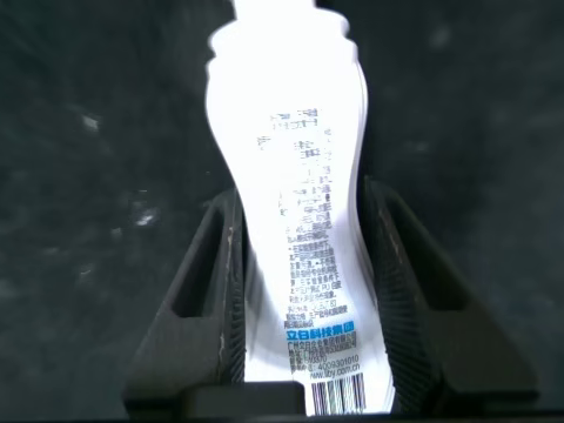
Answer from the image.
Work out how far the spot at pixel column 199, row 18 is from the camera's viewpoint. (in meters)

~0.122 m.

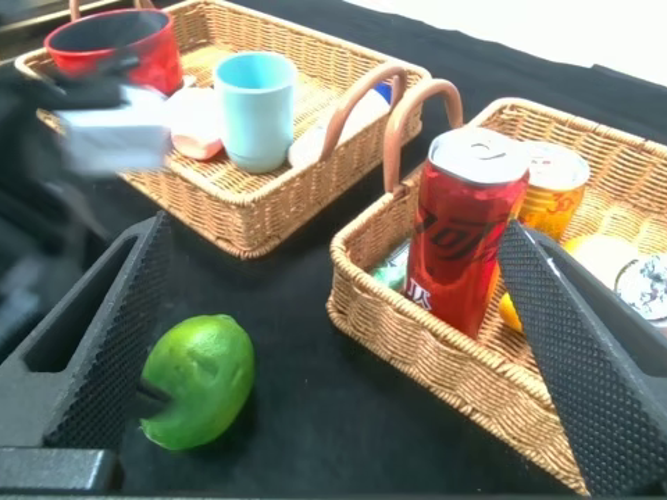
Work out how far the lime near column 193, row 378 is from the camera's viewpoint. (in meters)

~0.250 m.

